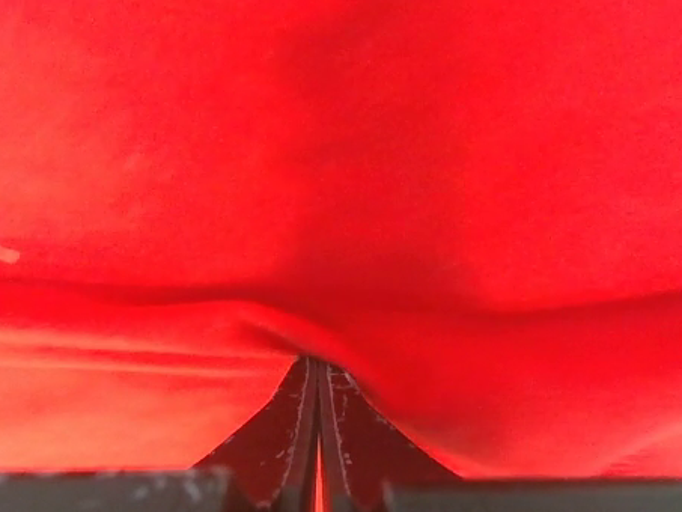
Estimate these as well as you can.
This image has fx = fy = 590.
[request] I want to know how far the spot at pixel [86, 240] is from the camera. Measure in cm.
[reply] 13.6
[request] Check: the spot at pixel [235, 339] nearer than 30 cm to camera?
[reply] Yep
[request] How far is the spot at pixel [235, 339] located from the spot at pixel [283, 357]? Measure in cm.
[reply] 1.3
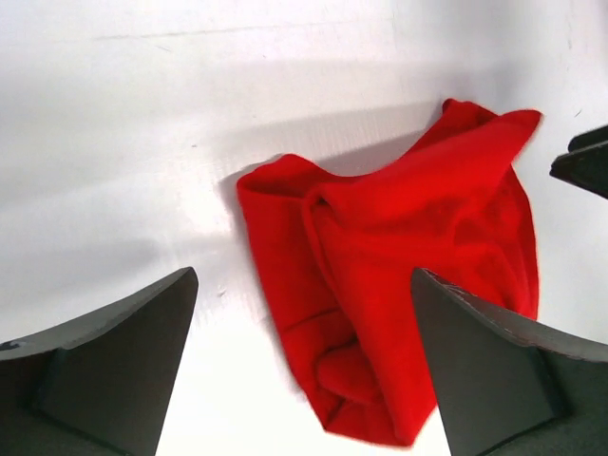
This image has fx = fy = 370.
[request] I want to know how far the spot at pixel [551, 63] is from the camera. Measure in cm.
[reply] 33.0
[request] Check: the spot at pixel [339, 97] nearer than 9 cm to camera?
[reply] Nope
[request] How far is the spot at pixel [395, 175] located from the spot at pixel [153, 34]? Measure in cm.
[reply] 14.1
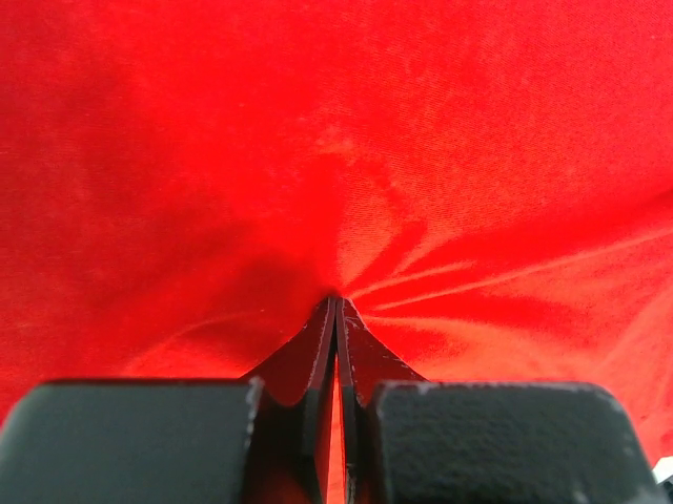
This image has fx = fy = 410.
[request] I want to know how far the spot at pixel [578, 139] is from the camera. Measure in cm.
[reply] 15.3
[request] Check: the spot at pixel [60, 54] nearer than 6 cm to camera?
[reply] Nope
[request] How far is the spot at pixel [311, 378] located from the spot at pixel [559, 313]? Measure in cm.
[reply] 16.5
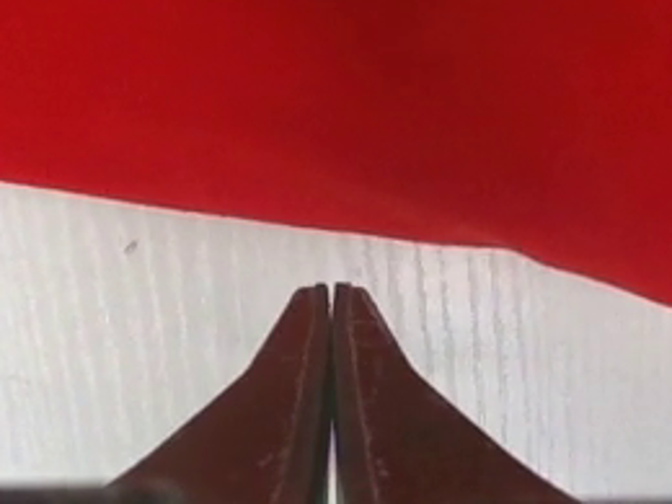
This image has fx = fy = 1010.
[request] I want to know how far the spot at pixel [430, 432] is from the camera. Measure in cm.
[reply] 9.2
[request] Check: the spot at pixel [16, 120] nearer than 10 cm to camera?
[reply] Nope
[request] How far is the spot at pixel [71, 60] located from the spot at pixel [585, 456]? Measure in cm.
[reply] 12.8
